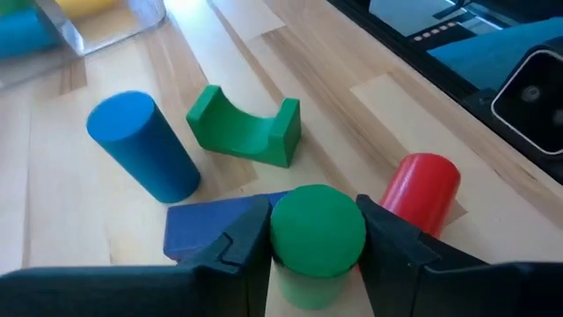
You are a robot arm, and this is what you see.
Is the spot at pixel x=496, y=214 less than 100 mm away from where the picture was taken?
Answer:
no
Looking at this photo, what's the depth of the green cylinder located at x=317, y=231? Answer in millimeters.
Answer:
84
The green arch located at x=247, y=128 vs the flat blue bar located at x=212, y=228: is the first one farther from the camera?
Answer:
yes
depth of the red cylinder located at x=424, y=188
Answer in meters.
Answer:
0.126
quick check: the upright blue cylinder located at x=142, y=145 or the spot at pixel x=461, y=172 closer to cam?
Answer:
upright blue cylinder located at x=142, y=145
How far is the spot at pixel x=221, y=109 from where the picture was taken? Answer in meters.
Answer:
0.175
